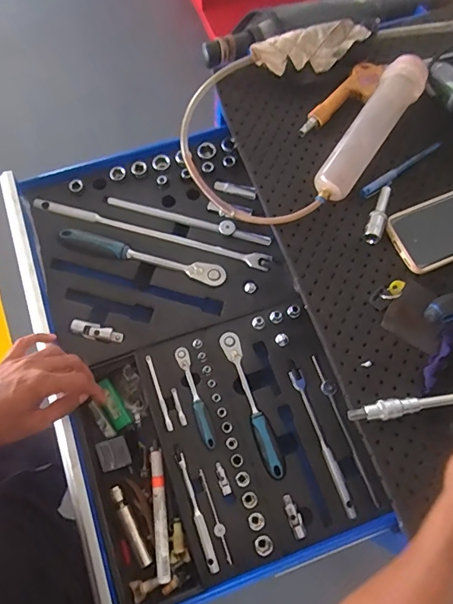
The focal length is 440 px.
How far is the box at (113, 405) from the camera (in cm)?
58.4
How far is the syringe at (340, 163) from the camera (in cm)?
59.5
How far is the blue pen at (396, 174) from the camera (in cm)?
59.1
